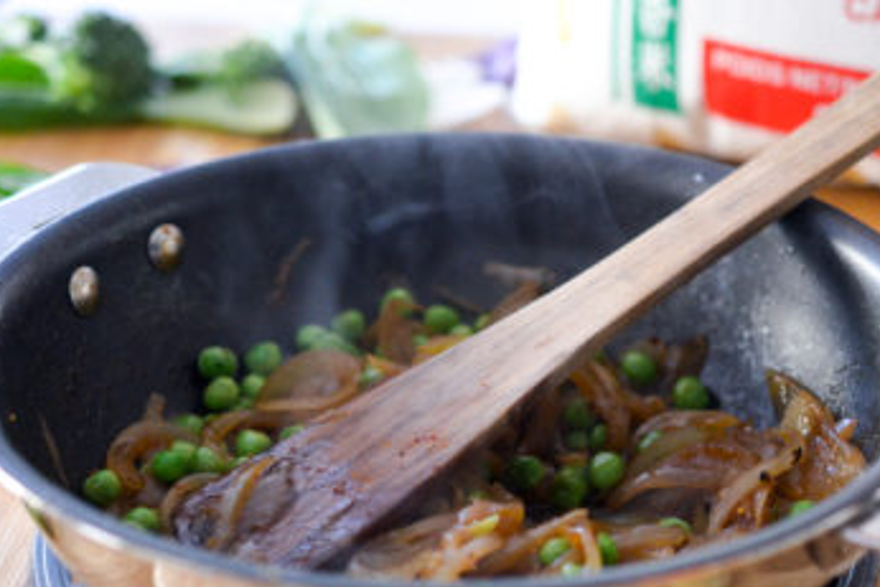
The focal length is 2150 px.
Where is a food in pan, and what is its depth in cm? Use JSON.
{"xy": [527, 481], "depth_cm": 61.2}
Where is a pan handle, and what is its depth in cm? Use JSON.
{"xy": [39, 209], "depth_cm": 62.4}
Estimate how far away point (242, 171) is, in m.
0.64
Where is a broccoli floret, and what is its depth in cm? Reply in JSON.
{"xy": [97, 64], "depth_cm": 84.1}
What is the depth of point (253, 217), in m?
0.65
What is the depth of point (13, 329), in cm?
56.4
